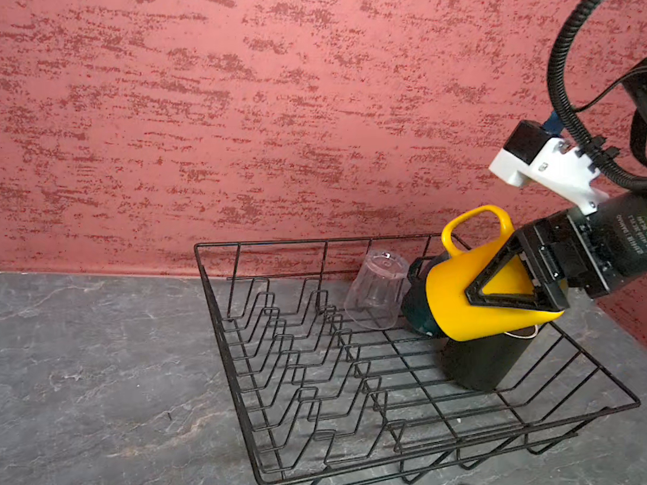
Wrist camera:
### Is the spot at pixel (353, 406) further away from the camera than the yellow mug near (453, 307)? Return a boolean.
True

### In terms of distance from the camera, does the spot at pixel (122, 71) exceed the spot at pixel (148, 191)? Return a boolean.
False

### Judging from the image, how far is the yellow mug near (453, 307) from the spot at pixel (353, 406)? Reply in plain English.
Roughly 202 millimetres.

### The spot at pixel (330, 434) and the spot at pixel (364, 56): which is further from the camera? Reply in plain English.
The spot at pixel (364, 56) is further away.

